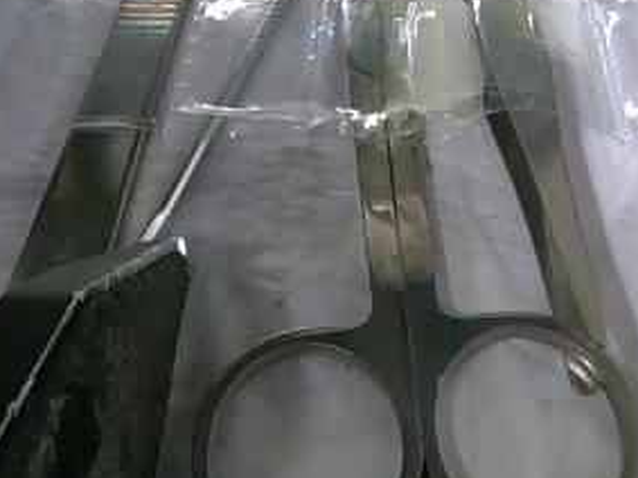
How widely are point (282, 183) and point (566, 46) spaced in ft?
0.148

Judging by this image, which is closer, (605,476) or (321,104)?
(605,476)

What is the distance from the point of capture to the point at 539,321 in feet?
0.319

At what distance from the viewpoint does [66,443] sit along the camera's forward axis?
0.069m

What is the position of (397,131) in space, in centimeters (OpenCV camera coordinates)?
(1.0, -1.4, 11.5)

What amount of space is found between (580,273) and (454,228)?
0.016 m

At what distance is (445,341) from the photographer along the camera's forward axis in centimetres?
9.7

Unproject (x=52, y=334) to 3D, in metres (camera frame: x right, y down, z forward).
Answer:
(-0.020, 0.007, 0.071)

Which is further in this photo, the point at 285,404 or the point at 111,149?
the point at 111,149

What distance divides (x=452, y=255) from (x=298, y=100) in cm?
3.3

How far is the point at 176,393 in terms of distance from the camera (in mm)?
98

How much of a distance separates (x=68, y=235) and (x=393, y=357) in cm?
4.2

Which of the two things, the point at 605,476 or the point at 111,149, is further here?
the point at 111,149

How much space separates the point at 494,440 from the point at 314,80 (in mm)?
58

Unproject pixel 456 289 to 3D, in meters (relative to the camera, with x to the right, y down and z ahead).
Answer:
(0.016, 0.006, 0.101)

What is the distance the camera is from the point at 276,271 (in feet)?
0.350

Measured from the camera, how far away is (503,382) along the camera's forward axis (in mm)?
94

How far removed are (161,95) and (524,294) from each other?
5.7cm

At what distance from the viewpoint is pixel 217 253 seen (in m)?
0.108

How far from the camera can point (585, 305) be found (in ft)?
0.321

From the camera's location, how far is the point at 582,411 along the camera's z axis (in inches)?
3.55
